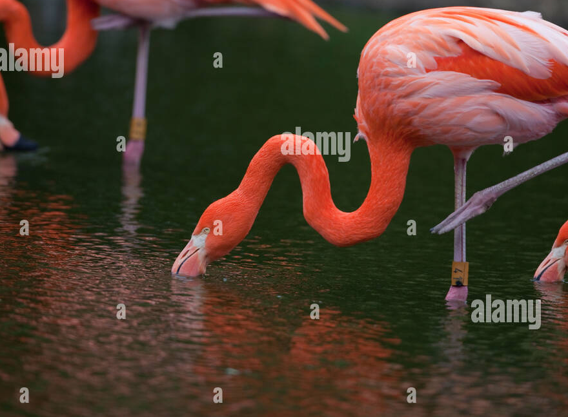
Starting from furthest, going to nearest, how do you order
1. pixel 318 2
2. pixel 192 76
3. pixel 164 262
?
1. pixel 318 2
2. pixel 192 76
3. pixel 164 262

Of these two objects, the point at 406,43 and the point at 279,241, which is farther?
the point at 279,241

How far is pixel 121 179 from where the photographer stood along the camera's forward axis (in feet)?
27.4

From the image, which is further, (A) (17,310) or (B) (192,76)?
(B) (192,76)

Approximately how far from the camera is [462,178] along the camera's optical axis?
19.9 ft

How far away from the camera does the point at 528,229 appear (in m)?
7.61

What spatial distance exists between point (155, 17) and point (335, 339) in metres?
4.21

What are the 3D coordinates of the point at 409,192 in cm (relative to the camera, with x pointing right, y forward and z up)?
(94, 852, 12)

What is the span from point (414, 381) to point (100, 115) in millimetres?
6375

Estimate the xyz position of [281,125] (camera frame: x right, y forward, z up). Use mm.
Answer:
(-27, 10432, 759)

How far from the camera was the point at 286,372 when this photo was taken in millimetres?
4750

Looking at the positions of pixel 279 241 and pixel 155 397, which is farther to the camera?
pixel 279 241

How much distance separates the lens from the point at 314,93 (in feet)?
39.2

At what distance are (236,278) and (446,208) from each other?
2.36 m

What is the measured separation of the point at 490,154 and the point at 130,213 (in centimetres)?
388

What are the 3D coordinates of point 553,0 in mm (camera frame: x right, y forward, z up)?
(4421, 18605, 3419)

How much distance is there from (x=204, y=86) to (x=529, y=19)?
6821mm

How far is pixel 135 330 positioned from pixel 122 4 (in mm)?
3980

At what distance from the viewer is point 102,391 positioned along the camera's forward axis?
14.5ft

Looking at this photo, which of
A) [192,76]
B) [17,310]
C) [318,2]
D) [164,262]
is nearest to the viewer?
[17,310]

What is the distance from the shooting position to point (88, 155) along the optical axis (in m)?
9.04

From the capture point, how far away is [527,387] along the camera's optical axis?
472 centimetres

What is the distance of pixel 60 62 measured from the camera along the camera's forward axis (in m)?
8.67
